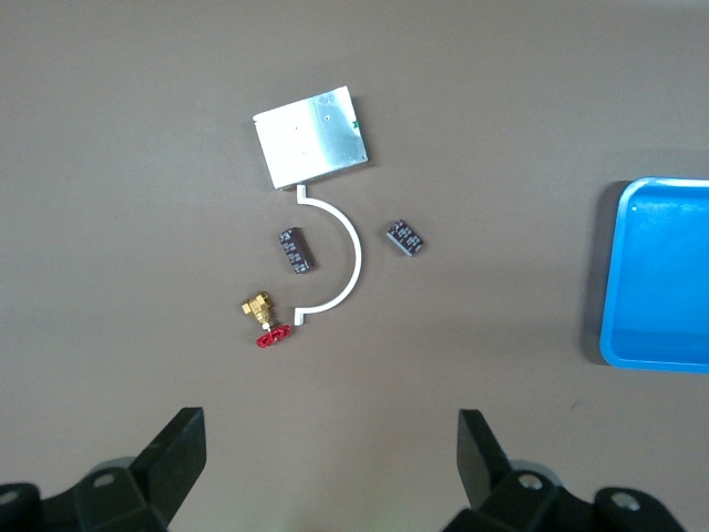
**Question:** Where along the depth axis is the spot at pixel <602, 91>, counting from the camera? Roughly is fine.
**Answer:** 58 cm

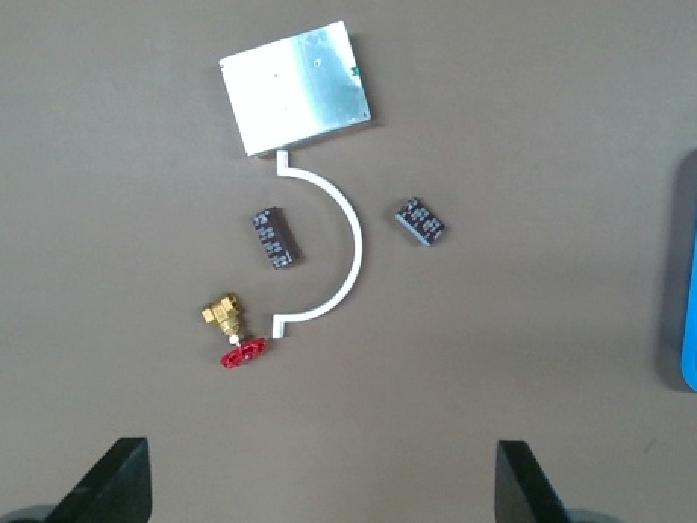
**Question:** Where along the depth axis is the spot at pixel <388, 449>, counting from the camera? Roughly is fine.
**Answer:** 66 cm

